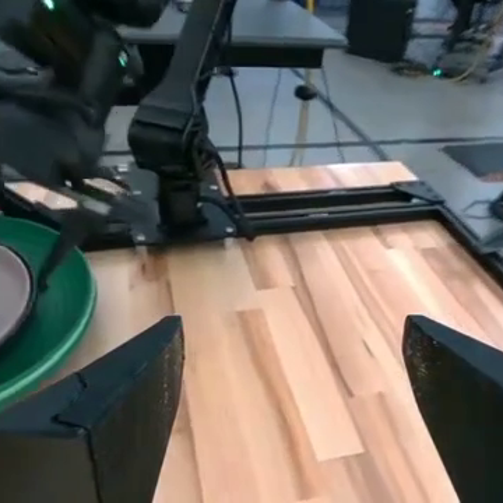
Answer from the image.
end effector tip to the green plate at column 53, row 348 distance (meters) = 0.33
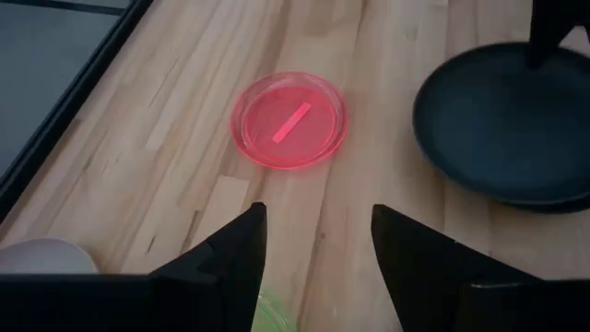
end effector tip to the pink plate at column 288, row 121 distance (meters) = 0.31
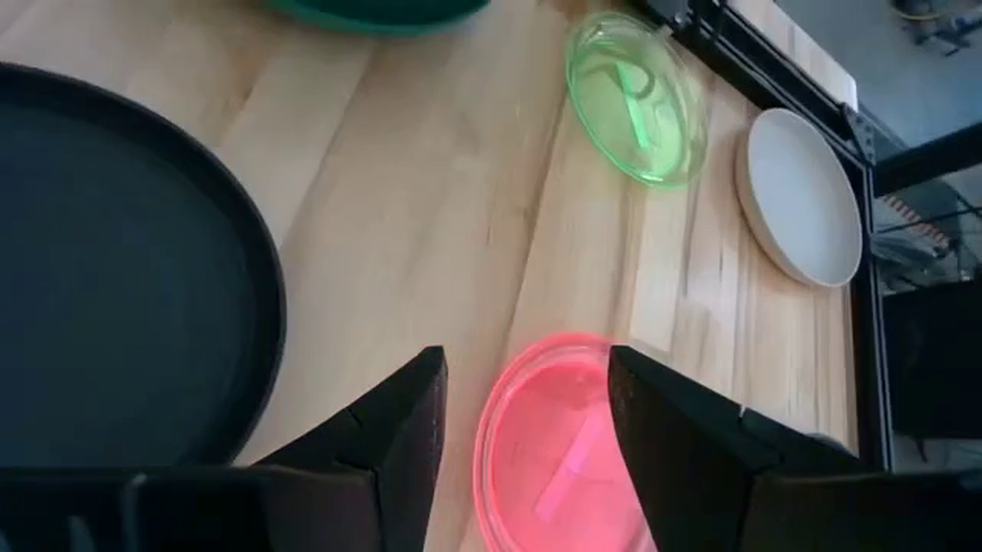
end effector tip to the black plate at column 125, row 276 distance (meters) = 0.19
